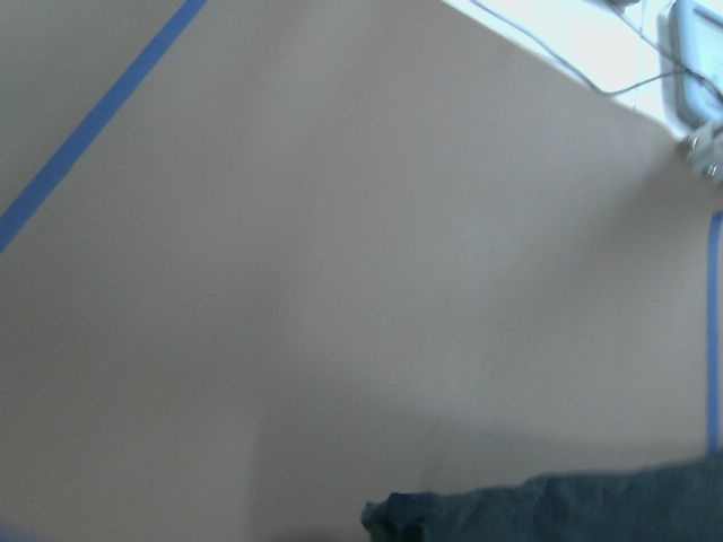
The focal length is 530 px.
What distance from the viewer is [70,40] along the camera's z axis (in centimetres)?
29.0

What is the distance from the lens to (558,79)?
17.19 inches

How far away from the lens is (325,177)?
0.31 metres

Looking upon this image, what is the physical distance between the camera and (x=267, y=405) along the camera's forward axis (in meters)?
0.25

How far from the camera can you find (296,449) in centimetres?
24.2

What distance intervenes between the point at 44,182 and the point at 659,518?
14.35 inches

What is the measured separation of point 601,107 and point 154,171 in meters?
0.36

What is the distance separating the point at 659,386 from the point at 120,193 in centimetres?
33.5

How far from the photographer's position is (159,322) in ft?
0.80

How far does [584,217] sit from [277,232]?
0.22 metres

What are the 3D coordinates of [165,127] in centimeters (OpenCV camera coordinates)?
(-10.8, -8.1, 28.8)

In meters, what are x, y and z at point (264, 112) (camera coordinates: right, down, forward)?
(-0.058, -0.097, 0.315)

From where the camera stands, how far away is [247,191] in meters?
0.29

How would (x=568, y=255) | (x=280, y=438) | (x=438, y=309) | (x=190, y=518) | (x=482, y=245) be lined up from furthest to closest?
(x=568, y=255) > (x=482, y=245) > (x=438, y=309) > (x=280, y=438) > (x=190, y=518)

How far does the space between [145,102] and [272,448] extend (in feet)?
0.65

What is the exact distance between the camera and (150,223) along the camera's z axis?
263 mm

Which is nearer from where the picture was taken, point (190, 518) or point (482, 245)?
point (190, 518)

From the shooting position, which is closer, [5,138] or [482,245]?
[5,138]

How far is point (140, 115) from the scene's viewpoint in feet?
0.94

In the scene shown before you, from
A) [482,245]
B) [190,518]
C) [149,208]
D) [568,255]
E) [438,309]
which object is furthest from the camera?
[568,255]

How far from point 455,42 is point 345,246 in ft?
0.71

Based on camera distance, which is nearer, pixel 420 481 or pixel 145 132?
pixel 420 481

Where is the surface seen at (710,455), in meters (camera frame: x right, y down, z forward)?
(0.211, 0.110, 0.317)
